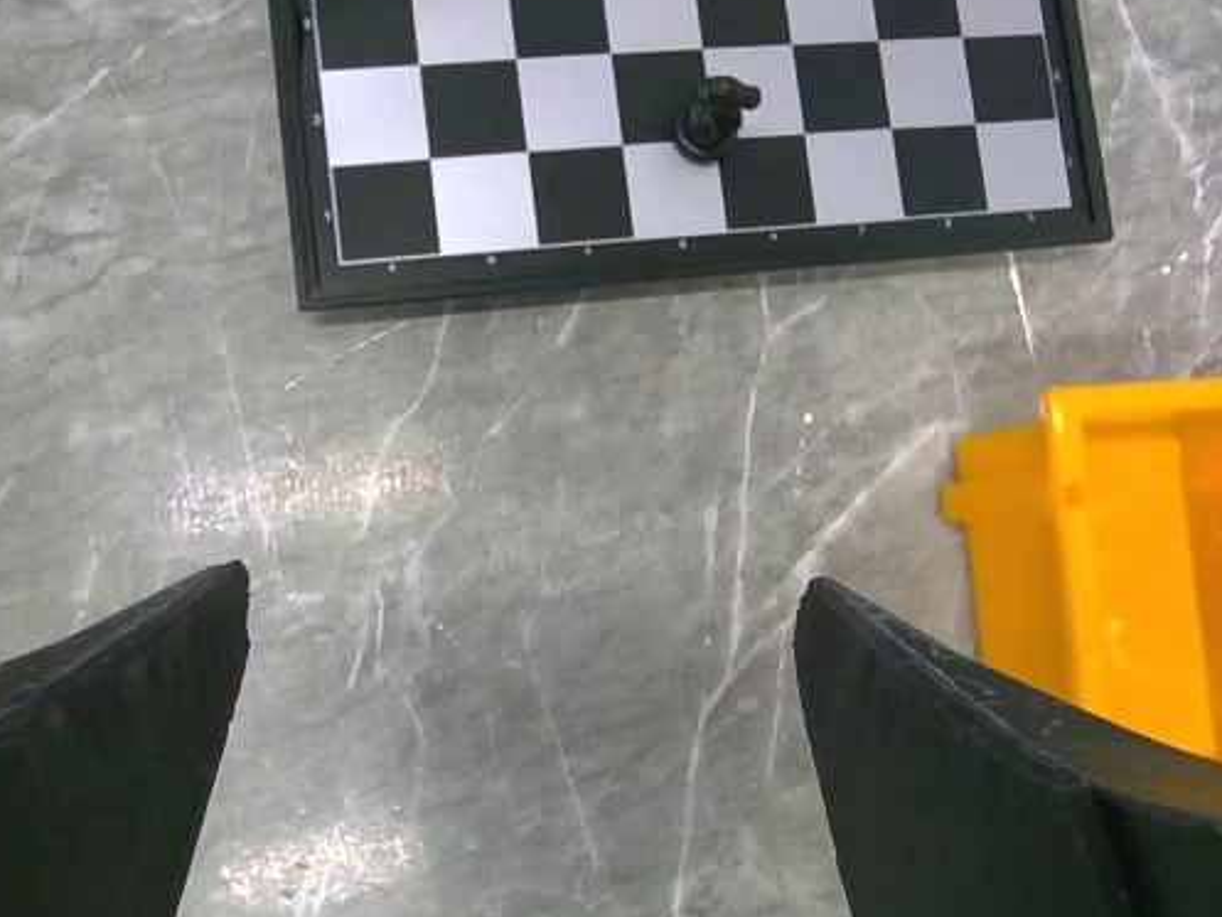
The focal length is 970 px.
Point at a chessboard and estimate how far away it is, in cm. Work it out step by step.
Location: (488, 67)
Edge pixels: (280, 96), (1079, 33)
Apparent size = √((1079 - 280)² + (96 - 33)²) = 801 px
Physical size ≈ 31.6 cm
Depth = focal length · physical size / apparent size = 970 · 31.6 / 801 = 38.3 cm
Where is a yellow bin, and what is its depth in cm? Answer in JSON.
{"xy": [1159, 532], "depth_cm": 38.9}
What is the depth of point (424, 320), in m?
0.364
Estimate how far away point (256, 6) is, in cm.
36.5
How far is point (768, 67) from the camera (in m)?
0.366
